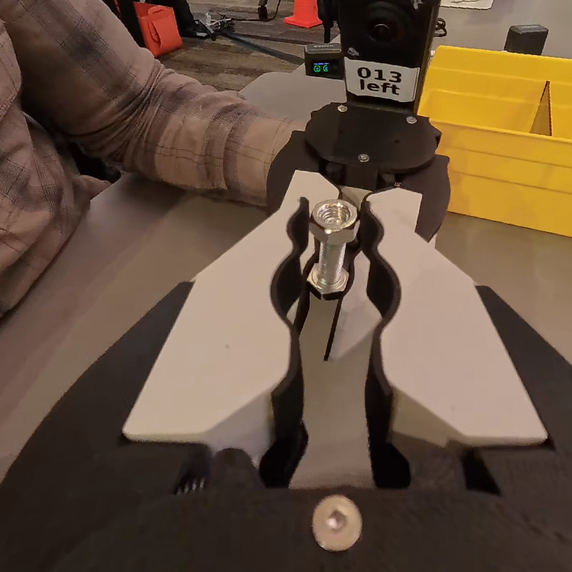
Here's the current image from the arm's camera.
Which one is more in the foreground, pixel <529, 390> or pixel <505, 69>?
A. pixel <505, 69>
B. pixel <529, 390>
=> B. pixel <529, 390>
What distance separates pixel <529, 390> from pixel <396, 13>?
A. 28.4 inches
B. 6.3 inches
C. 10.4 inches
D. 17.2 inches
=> B. 6.3 inches
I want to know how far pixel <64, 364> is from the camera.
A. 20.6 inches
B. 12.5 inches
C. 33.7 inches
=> B. 12.5 inches
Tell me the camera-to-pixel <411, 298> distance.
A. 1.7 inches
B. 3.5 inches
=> B. 3.5 inches
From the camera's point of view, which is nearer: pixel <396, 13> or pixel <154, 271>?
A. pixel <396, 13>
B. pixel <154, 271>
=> A. pixel <396, 13>
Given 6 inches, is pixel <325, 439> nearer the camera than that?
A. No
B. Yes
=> A. No
